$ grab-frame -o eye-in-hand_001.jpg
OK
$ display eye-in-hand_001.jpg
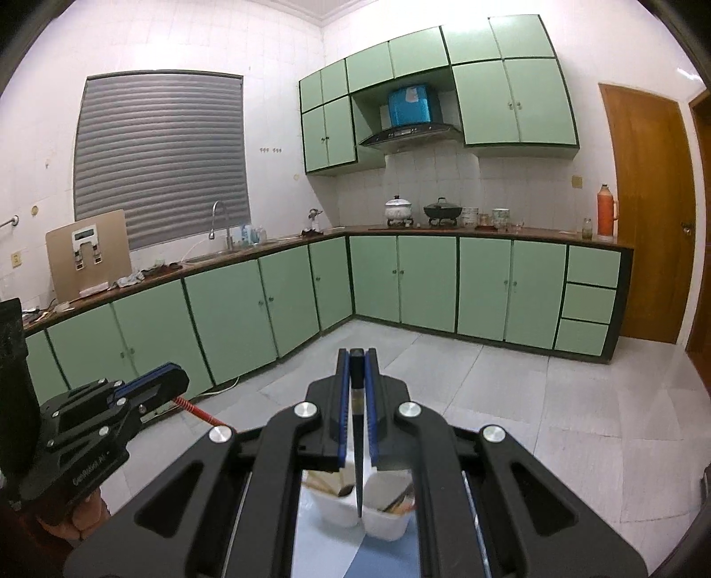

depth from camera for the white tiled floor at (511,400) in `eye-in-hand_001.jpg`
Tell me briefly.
117 centimeters.
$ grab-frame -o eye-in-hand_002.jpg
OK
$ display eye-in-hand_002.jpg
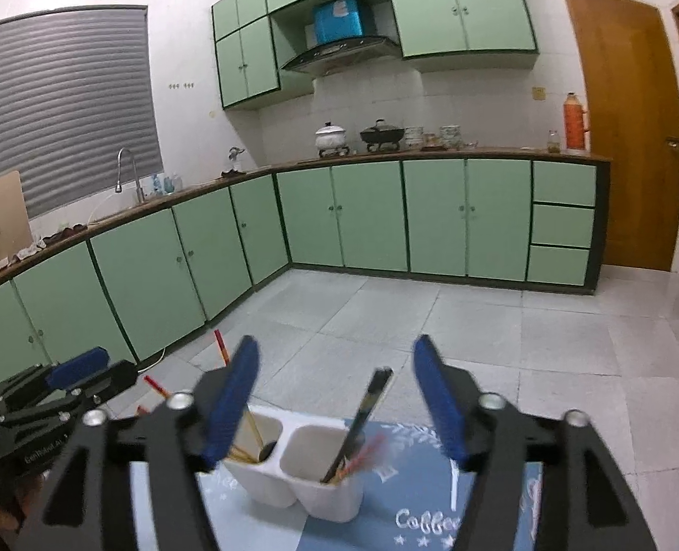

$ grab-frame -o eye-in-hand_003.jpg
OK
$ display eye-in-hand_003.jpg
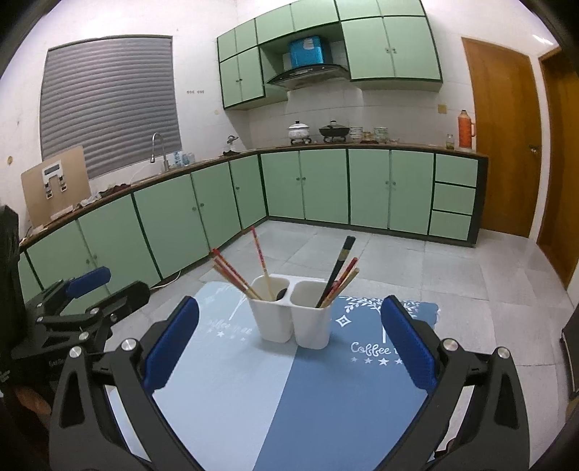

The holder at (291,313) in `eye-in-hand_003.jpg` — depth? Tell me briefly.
Depth: 36 centimeters.
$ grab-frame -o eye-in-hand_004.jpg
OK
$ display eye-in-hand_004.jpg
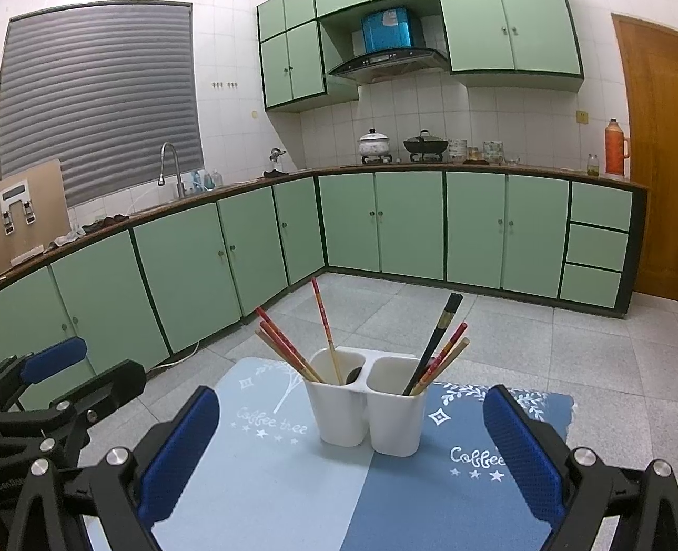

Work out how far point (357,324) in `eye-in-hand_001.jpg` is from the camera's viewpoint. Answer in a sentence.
I'd estimate 232 centimeters.
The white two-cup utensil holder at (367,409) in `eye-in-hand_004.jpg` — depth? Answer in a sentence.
The depth is 37 centimeters.
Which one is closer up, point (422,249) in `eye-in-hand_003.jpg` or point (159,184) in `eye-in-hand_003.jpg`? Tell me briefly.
Going with point (159,184) in `eye-in-hand_003.jpg`.
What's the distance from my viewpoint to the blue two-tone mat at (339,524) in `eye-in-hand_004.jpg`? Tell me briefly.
Maybe 29 centimeters.
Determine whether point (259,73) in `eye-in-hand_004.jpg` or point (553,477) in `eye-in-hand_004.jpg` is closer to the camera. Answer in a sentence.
I'd say point (553,477) in `eye-in-hand_004.jpg`.
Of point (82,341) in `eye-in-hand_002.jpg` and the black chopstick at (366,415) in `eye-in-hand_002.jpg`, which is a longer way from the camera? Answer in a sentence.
It's point (82,341) in `eye-in-hand_002.jpg`.
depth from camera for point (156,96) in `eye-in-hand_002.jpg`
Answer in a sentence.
It's 165 centimeters away.
